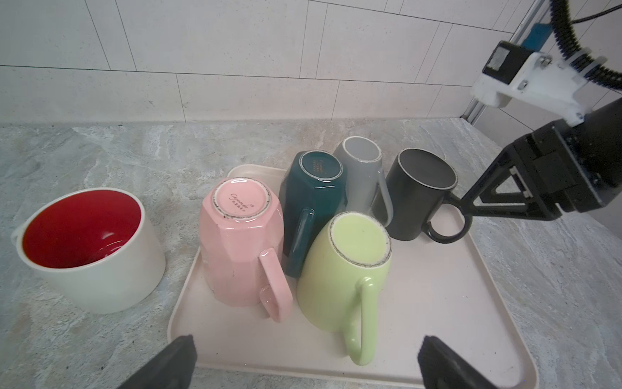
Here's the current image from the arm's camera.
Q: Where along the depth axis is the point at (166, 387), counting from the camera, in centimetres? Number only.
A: 6.8
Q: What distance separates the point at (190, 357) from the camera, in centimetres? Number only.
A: 8.3
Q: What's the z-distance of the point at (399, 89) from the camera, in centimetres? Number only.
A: 63.3
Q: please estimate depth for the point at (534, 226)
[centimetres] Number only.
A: 43.6
